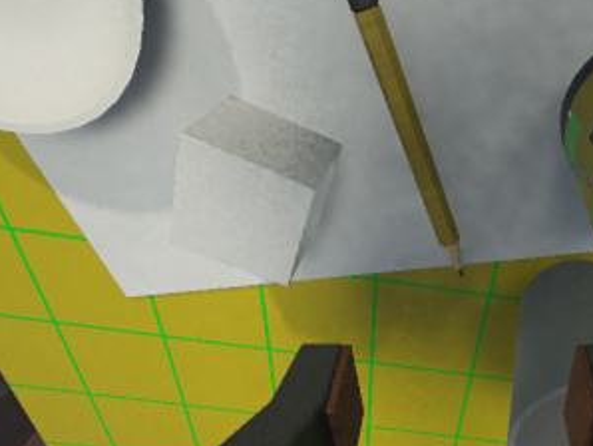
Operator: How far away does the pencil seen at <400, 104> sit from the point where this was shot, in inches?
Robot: 7.7 in, roughly.
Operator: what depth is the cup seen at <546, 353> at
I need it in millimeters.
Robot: About 161 mm.
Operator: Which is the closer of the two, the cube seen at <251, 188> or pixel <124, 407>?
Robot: The closer one is the cube seen at <251, 188>.
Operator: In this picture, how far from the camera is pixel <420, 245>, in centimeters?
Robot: 23.1 cm, roughly.
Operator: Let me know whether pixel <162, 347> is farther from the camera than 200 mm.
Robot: yes
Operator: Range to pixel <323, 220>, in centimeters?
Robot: The depth is 24.1 cm.
